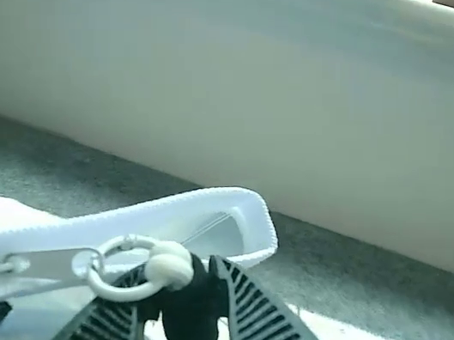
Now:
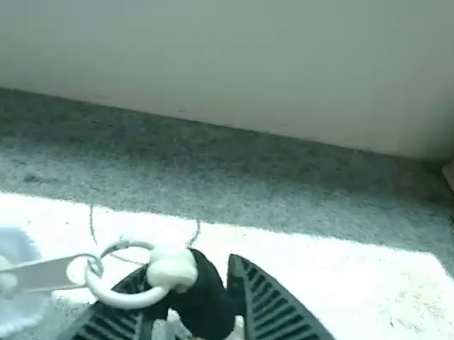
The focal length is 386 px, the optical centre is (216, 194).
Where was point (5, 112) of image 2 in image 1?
[147, 188]
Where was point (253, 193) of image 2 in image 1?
[351, 293]
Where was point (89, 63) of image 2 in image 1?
[221, 160]
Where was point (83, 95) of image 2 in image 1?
[208, 184]
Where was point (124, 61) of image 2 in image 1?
[250, 161]
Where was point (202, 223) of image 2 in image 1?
[301, 310]
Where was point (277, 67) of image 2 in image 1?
[383, 184]
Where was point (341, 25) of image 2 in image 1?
[448, 157]
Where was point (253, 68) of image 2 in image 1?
[361, 182]
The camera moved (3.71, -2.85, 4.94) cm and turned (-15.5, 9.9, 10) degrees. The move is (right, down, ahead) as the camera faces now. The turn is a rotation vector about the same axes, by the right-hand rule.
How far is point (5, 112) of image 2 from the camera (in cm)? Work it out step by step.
Same point in image 1: (147, 188)
Lens distortion: small
With the camera's turn undone = (147, 188) rotated by (15.5, -9.9, -10) degrees = (61, 97)
Parallax in x = 61 - 5 = 56 px
Pixels from centre = 61 - 216 = -155 px
Depth = (focal length * move right - pixels from centre * move ahead) / parallax = (386 * 3.71 - (-155) * 4.94) / 56 = (1432.06 - (-765.7)) / 56 = 2197.76 / 56 = 39.2 cm
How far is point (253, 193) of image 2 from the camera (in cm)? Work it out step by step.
Same point in image 1: (351, 293)
Lens distortion: small
With the camera's turn undone = (351, 293) rotated by (15.5, -9.9, -10) degrees = (283, 167)
Parallax in x = 283 - 253 = 30 px
Pixels from centre = 283 - 216 = 67 px
Depth = (focal length * move right - pixels from centre * move ahead) / parallax = (386 * 3.71 - 67 * 4.94) / 30 = (1432.06 - 330.98) / 30 = 1101.08 / 30 = 36.7 cm
